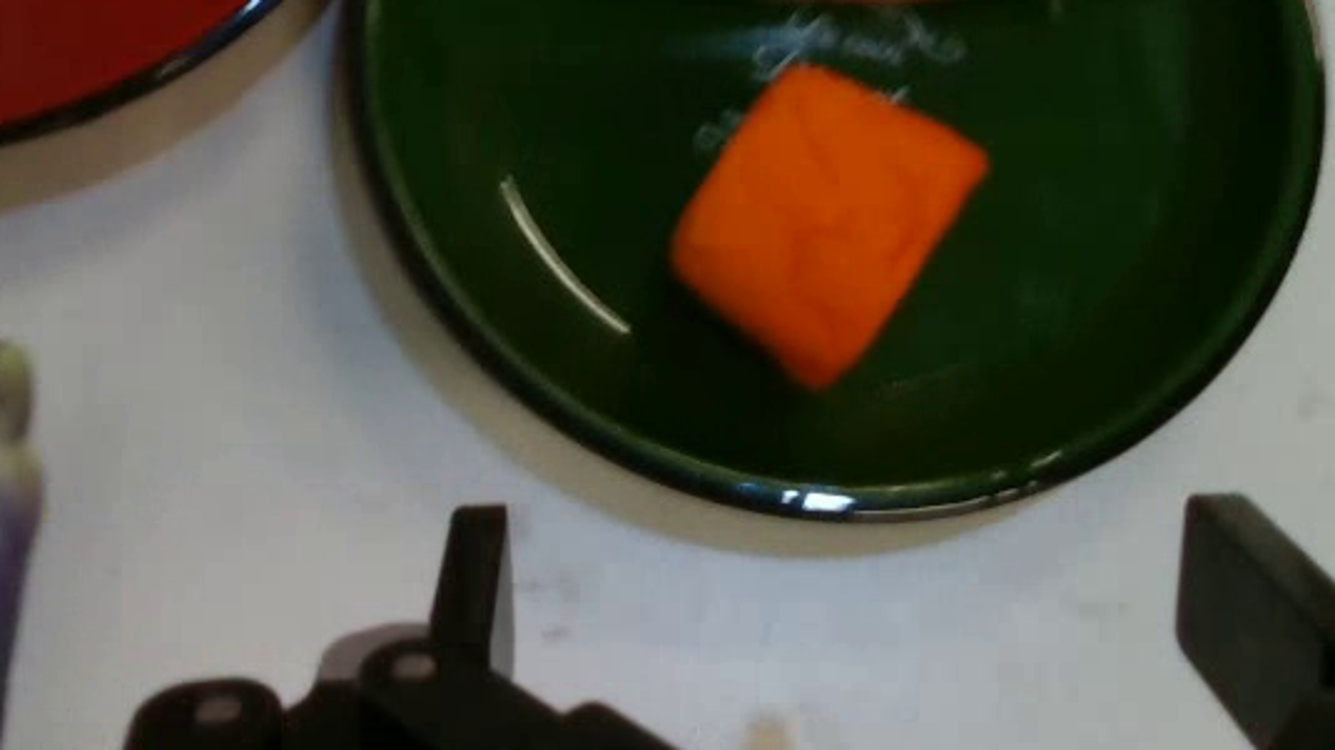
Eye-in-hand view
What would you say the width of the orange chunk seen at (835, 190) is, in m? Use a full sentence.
For the orange chunk seen at (835, 190), the width is 0.047 m.
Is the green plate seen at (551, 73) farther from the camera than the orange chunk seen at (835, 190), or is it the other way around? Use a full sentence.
Given the green plate seen at (551, 73) and the orange chunk seen at (835, 190), the farther one from the lens is the green plate.
